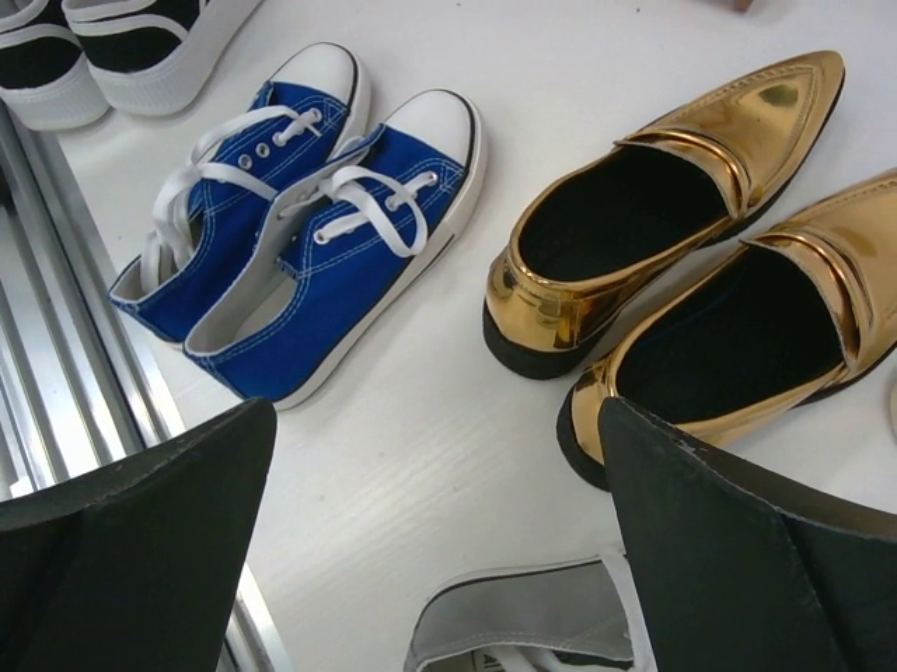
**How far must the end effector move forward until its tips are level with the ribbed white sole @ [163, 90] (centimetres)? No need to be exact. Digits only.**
34

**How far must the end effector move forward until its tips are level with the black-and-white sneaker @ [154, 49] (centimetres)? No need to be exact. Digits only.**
35

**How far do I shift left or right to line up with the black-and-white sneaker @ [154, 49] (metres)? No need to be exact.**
left by 0.21

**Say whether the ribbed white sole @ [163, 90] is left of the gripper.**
Yes

